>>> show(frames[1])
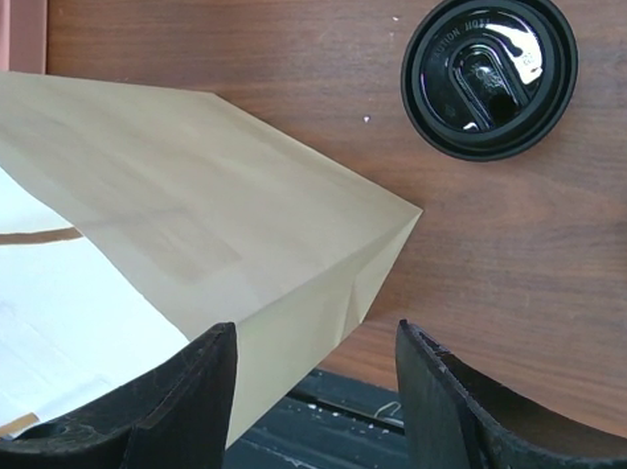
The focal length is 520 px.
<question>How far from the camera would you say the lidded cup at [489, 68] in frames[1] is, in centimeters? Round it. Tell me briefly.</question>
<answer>About 26 cm from the camera.</answer>
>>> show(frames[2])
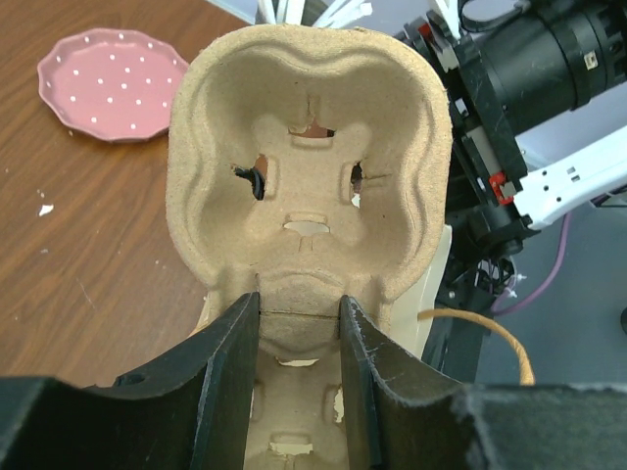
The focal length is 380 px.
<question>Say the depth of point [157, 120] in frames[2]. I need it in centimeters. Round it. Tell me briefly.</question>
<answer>Looks like 53 cm.</answer>
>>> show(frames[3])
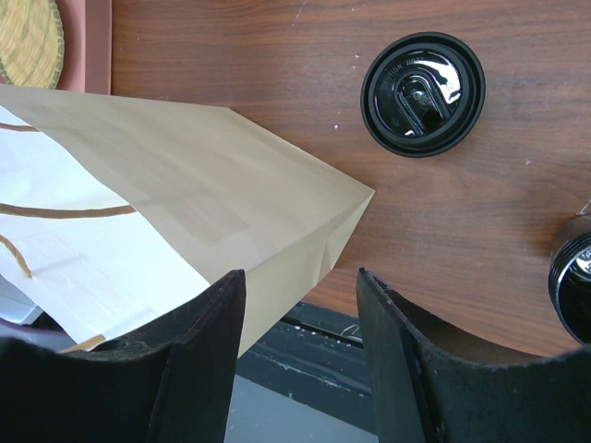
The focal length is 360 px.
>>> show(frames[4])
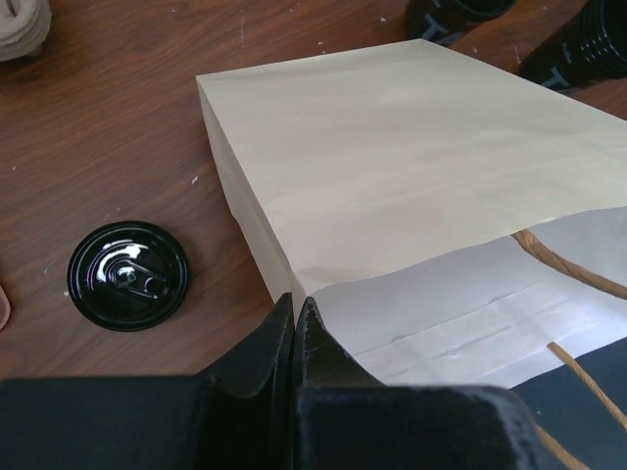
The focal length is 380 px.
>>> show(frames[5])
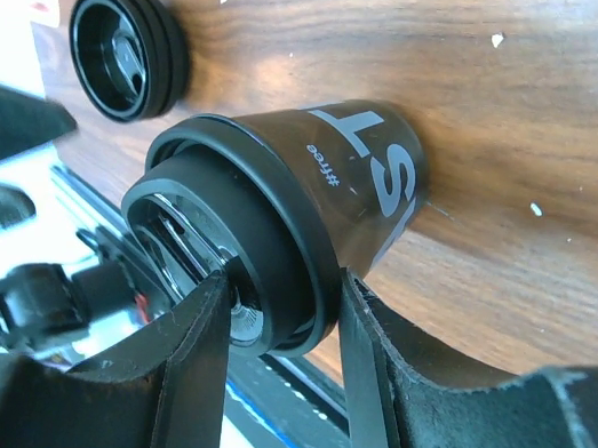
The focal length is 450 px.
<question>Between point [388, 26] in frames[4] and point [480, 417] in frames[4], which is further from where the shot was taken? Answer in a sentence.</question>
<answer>Point [388, 26] in frames[4] is the farther one.</answer>
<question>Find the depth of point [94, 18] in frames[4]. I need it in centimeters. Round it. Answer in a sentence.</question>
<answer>Its depth is about 35 cm.</answer>
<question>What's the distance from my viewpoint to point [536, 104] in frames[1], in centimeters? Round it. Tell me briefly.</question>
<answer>Roughly 25 cm from the viewpoint.</answer>
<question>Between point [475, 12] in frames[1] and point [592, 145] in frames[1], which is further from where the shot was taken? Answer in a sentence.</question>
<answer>Point [592, 145] in frames[1], it's more distant.</answer>
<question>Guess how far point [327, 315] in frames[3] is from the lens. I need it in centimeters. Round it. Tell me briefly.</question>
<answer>About 46 cm from the camera.</answer>
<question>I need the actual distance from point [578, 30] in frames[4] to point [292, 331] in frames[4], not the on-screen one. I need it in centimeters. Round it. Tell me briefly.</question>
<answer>About 45 cm apart.</answer>
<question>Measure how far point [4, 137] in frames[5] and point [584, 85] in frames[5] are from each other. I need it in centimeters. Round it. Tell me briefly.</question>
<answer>Roughly 21 cm in a straight line.</answer>
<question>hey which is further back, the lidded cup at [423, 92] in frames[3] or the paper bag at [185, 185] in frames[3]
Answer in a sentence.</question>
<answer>The more distant is the lidded cup.</answer>
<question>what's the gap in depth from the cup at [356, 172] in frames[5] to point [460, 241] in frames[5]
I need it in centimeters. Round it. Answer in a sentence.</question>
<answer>That's about 5 cm.</answer>
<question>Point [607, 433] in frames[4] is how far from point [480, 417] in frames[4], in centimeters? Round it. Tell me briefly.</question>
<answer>Just about 58 cm.</answer>
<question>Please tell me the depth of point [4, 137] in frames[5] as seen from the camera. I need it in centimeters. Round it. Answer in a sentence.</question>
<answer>The camera is 17 cm from point [4, 137] in frames[5].</answer>
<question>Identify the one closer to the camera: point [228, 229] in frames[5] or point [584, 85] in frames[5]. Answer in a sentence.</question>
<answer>The closer one is point [228, 229] in frames[5].</answer>
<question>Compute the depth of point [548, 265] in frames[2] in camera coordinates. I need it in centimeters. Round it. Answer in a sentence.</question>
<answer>Point [548, 265] in frames[2] sits about 64 cm away.</answer>
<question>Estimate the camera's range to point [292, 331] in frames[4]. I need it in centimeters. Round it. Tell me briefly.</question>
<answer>About 11 cm.</answer>
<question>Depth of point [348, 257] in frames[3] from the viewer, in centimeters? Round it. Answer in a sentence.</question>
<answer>Point [348, 257] in frames[3] sits about 43 cm away.</answer>
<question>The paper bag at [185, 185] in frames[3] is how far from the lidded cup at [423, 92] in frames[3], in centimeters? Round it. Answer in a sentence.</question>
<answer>It comes to 18 cm.</answer>
